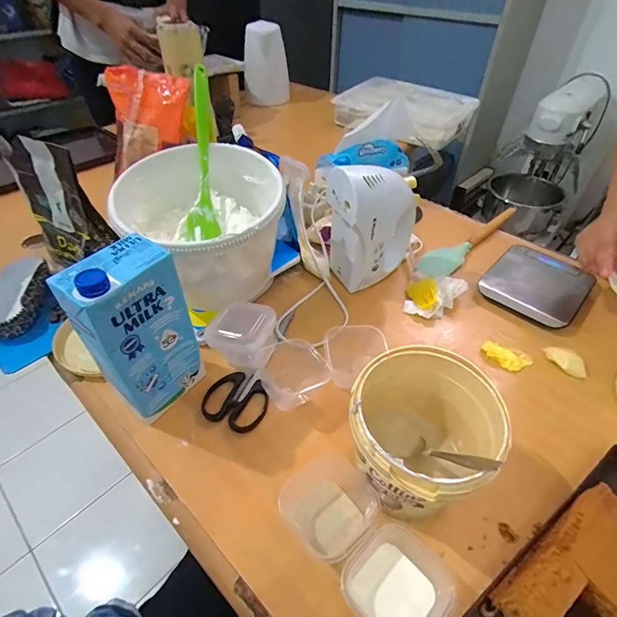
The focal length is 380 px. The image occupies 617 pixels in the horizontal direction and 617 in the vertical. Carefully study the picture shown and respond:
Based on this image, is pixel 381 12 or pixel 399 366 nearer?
pixel 399 366

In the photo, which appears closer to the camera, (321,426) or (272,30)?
(321,426)

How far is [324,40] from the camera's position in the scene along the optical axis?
2165 mm

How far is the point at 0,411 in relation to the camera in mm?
1408

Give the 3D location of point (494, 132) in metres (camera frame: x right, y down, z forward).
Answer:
(1.063, -1.006, 2.158)

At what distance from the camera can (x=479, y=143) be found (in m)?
2.208

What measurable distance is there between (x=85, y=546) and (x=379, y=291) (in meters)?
1.150

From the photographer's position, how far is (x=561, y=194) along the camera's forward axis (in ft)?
5.582

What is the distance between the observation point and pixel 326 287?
24.62 inches

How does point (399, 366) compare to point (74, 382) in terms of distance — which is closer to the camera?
point (399, 366)

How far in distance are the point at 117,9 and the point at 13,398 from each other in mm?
1350

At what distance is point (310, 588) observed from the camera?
0.328 meters

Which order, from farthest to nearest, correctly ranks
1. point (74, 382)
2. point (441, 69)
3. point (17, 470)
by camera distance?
point (441, 69) → point (17, 470) → point (74, 382)

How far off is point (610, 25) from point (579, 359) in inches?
73.30

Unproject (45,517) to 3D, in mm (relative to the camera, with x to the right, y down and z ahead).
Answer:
(-1210, 963, 1745)

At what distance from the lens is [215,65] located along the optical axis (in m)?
1.110

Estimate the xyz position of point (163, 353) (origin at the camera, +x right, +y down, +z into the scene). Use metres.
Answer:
(-0.158, 0.049, 0.412)

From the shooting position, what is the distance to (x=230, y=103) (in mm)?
1064

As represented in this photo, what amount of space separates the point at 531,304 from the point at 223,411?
1.559ft

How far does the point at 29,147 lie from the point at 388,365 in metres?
0.536

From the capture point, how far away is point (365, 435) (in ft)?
1.030

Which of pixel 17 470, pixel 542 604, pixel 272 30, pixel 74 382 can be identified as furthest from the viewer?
pixel 17 470

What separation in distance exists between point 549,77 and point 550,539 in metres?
2.188
